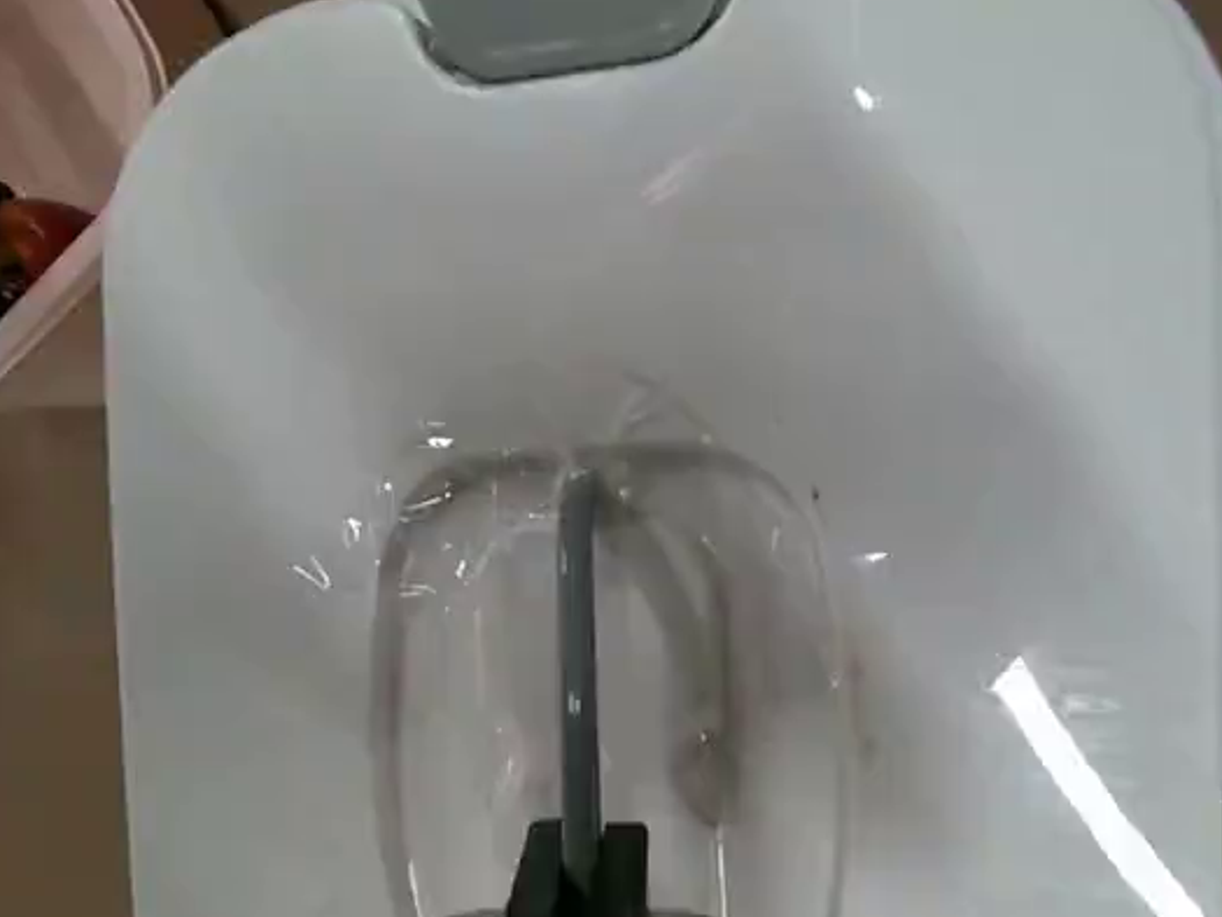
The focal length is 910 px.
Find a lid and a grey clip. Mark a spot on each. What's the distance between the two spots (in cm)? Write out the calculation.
Lid: at (1017, 451), depth ≈ 16.7 cm
Grey clip: at (570, 17), depth ≈ 17.5 cm
Offset in the image plane ≈ 12.0 cm
Depth offset = 17.5 − 16.7 = 0.8 cm
Straight-line distance = √(offset in the image plane² + depth offset²) = √(12.0² + 0.8²) = 12.0 cm
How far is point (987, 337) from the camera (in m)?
0.166
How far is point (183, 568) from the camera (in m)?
0.196
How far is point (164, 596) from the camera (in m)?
0.196
